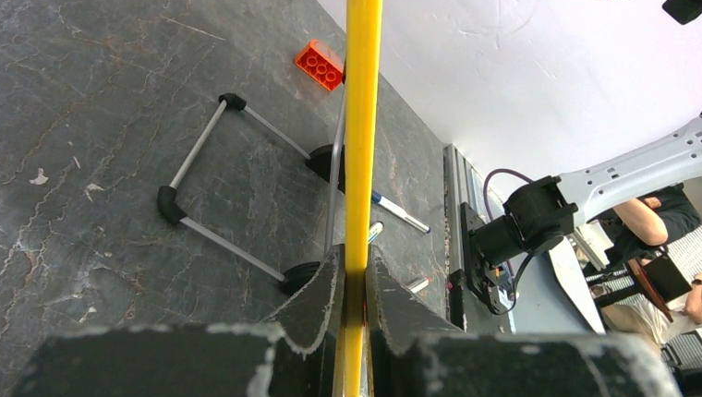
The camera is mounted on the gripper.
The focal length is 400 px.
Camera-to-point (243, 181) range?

0.322m

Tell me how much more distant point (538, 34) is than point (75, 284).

0.506m

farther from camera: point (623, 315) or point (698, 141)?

point (623, 315)

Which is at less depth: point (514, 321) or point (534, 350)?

point (534, 350)

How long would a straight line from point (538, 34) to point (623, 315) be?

3.284m

